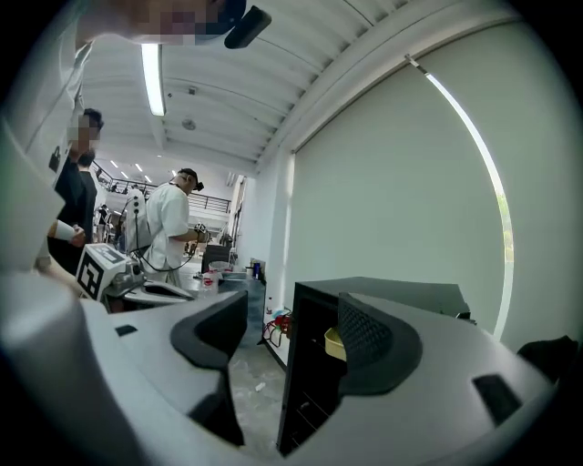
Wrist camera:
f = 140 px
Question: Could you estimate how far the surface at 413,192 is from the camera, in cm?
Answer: approximately 58.7 cm

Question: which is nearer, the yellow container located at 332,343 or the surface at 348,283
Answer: the yellow container located at 332,343

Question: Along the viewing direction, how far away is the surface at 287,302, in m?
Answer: approximately 1.475 m

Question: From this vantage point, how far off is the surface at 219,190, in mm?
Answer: approximately 6220 mm

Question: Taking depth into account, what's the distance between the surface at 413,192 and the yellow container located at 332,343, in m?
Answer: approximately 0.804 m

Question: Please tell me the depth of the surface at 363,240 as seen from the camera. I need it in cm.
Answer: approximately 84.0 cm

